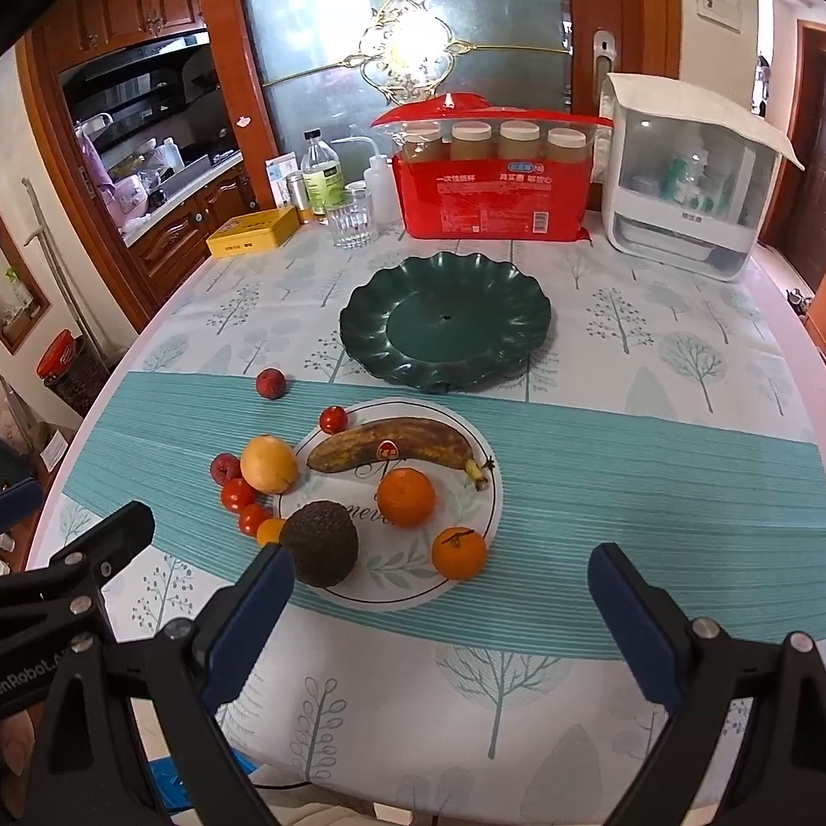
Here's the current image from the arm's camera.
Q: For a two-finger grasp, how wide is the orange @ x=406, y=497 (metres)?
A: 0.046 metres
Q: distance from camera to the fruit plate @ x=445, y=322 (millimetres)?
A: 435 millimetres
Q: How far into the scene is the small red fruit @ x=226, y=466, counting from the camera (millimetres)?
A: 328 millimetres
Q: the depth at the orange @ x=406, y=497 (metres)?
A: 0.290 metres
